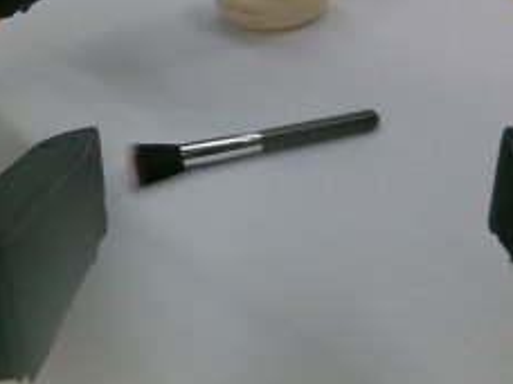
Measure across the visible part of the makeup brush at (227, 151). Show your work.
Real span ~ 13.9 cm
Edge pixels: (132, 166), (368, 130)
Apparent span = sqrt((368 - 132)**2 + (166 - 130)**2) = 239 px
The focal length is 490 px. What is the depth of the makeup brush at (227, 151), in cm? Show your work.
Depth = focal length * real span / apparent span = 490 * 13.9 / 239 = 28.5 cm
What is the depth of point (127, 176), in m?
0.28
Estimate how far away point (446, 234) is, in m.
0.23
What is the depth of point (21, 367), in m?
0.07
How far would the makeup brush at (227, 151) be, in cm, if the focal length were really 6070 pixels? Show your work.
Depth = focal length * real span / apparent span = 6070 * 13.9 / 239 = 353.0 cm
